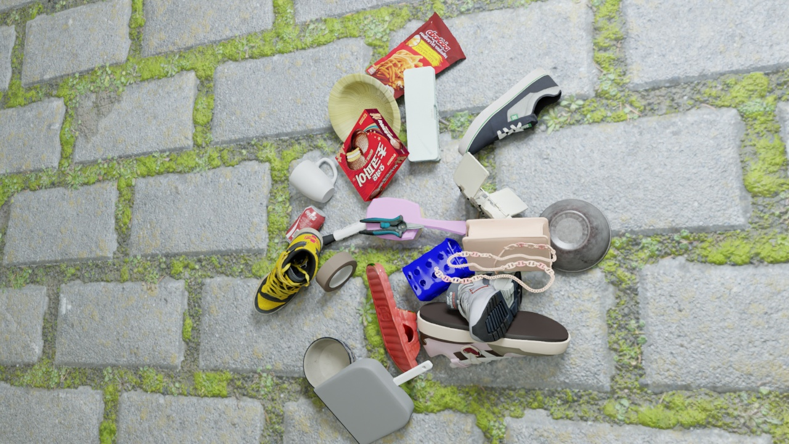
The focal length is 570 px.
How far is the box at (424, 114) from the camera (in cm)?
120.7
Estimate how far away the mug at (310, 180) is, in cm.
130.6
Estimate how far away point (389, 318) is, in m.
1.136
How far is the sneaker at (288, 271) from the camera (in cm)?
124.3
